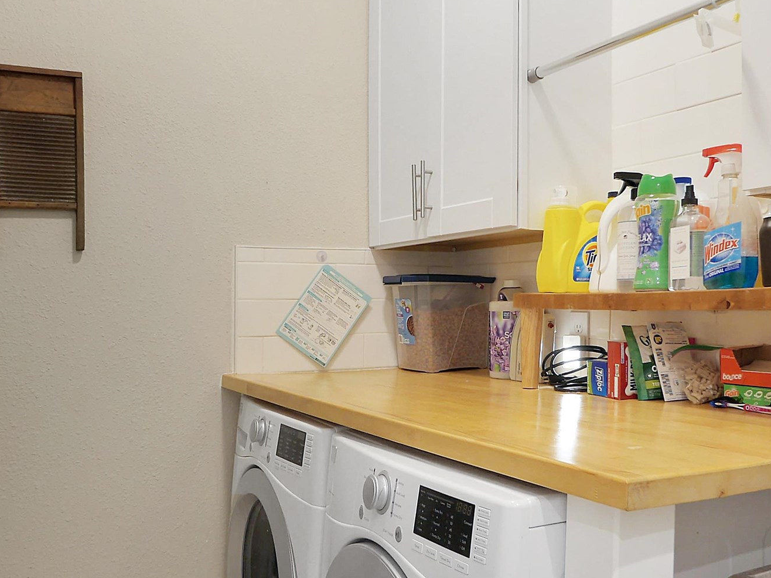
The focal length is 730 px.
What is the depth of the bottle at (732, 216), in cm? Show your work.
Edge pixels: (732, 144), (732, 288)
Actual size ≈ 28.2 cm
Size in pixels = 288 - 144 = 144 px
Depth = focal length * actual size / size in pixels = 730 * 28.2 / 144 = 143.0 cm
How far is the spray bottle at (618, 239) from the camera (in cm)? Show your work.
Edge pixels: (629, 172), (610, 291)
Actual size ≈ 27.6 cm
Size in pixels = sqrt((629 - 610)^2 + (291 - 172)^2) = 121 px
Depth = focal length * actual size / size in pixels = 730 * 27.6 / 121 = 166.5 cm
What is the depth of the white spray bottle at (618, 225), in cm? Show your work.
Edge pixels: (630, 172), (610, 291)
Actual size ≈ 27.7 cm
Size in pixels = sqrt((630 - 610)^2 + (291 - 172)^2) = 121 px
Depth = focal length * actual size / size in pixels = 730 * 27.7 / 121 = 167.1 cm
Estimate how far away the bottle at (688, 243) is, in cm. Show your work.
Edge pixels: (692, 183), (683, 290)
Actual size ≈ 21.8 cm
Size in pixels = sqrt((692 - 683)^2 + (290 - 183)^2) = 107 px
Depth = focal length * actual size / size in pixels = 730 * 21.8 / 107 = 148.7 cm
